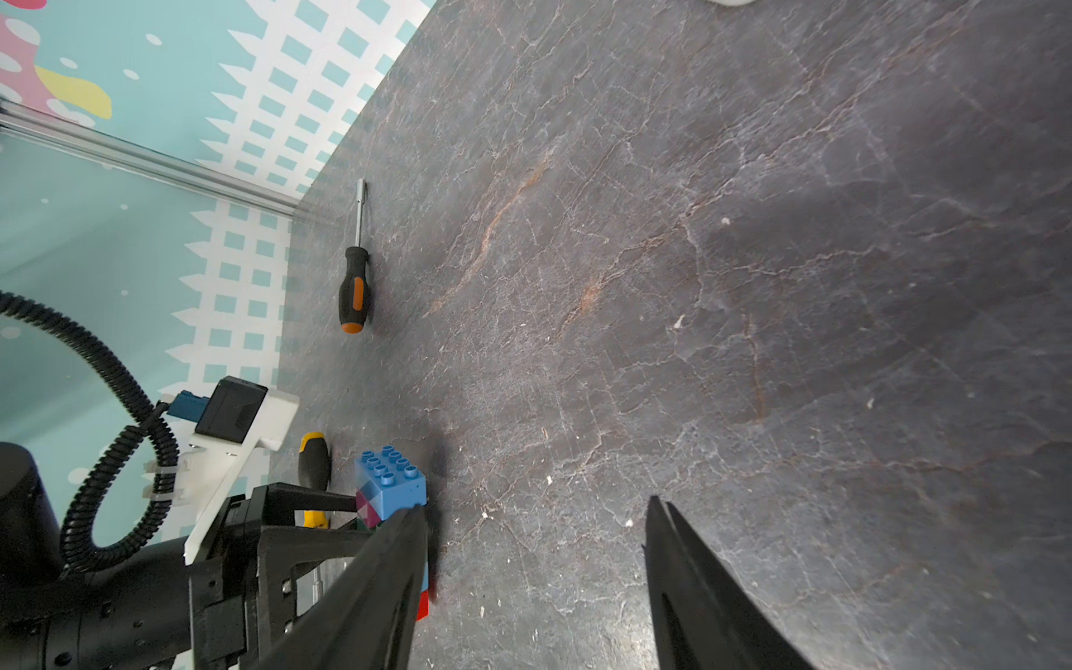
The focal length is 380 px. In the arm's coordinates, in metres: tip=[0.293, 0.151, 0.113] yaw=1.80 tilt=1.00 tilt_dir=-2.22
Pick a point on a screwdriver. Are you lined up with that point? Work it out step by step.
Screwdriver: pixel (355, 296)
Spot straight below the gripper: (692, 491)
Offset right in the image ≈ -0.346 m
Offset up in the image ≈ 0.153 m
Image right, in the arm's axes = (cos(yaw), sin(yaw)) = (cos(1.80), sin(1.80)) = (-0.227, 0.974)
Image up, in the arm's axes = (-sin(yaw), cos(yaw)) = (-0.974, -0.227)
Move = offset right × image right + offset up × image up = -0.346 × (-0.227, 0.974) + 0.153 × (-0.974, -0.227) = (-0.070, -0.372) m
New position = tip + move = (0.293, 0.151) + (-0.070, -0.372) = (0.223, -0.221) m
Distance to move = √((-0.070)² + (-0.372)²) = 0.379 m
Lined up (within 0.02 m)? 0.379 ≥ 0.02, so no
